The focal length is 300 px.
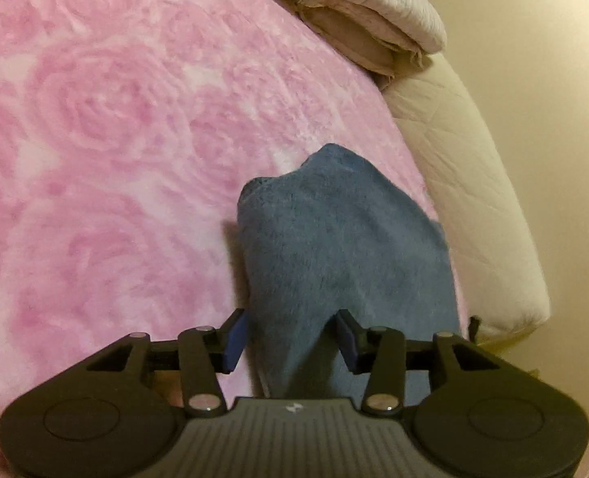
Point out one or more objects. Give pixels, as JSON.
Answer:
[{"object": "blue cloth", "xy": [341, 243]}]

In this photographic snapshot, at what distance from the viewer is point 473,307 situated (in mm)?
716

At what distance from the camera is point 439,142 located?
77.2cm

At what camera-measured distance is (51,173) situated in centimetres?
10.9

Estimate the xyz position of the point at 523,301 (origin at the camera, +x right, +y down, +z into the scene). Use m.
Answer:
(0.627, 0.166, 0.647)

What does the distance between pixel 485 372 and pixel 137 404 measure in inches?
3.35

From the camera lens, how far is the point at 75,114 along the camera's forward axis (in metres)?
0.125

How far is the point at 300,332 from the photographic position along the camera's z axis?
142 mm

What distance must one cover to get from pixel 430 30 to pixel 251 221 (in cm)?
80.5

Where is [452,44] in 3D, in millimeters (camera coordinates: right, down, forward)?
(574, -725, 841)

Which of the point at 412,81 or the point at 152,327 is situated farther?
the point at 412,81

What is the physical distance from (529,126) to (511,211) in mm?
339

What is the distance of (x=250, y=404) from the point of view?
61mm

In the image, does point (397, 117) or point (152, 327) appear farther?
point (397, 117)

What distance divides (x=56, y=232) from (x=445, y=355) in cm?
15.6

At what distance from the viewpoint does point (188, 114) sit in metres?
0.197

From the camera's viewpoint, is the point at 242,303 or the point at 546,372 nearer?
the point at 242,303

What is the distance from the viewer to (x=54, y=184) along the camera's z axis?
4.29 inches
